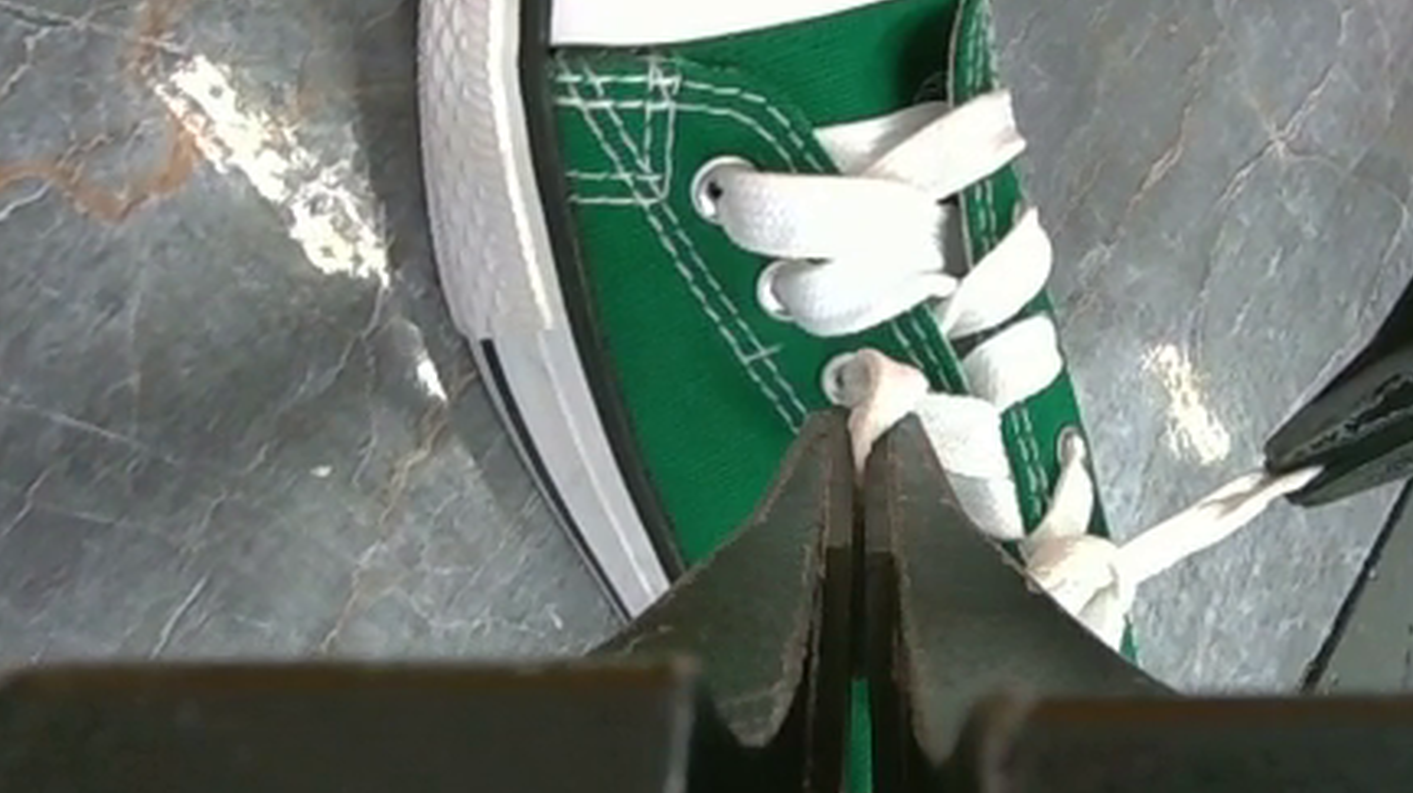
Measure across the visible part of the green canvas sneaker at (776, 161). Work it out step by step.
Actual size: about 8.3 cm
Opposite edges: (451, 302), (994, 68)
Size in the image = sqrt((994 - 451)^2 + (302 - 68)^2) = 591 px
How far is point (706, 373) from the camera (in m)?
0.173
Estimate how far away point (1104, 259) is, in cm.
29.0
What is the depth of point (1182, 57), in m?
0.306
